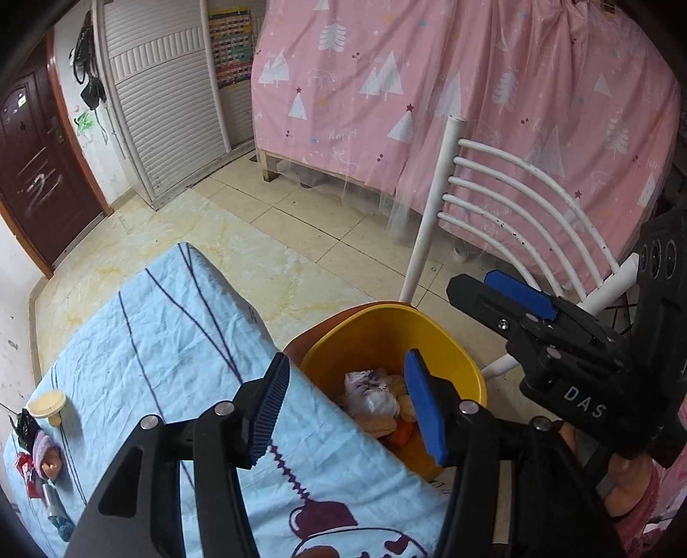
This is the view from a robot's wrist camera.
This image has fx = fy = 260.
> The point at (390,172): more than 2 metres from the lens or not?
No
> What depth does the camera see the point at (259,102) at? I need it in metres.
1.150 metres
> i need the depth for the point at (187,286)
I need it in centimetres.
23.7 centimetres
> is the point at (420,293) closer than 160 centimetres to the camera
Yes
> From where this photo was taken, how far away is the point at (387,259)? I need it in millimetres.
1261 millimetres
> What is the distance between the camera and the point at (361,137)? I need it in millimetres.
1056 millimetres
